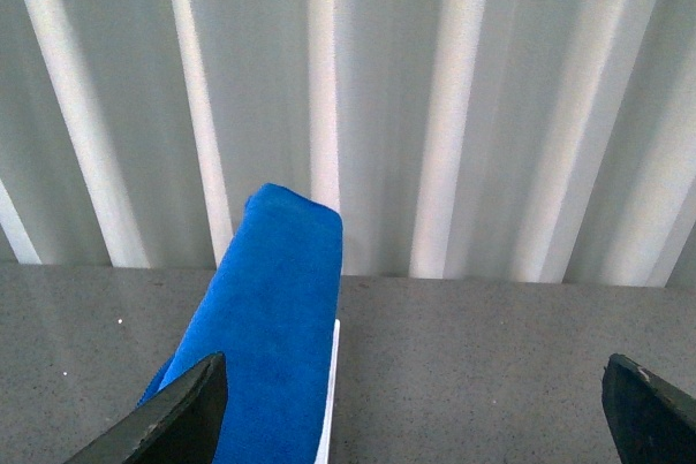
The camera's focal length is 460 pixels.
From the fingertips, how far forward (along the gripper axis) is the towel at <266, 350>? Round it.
0.17 metres or so.
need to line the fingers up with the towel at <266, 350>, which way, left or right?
Left, I think.
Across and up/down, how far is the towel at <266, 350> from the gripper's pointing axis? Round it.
You'd move 0.08 metres to the left and 0.13 metres down.
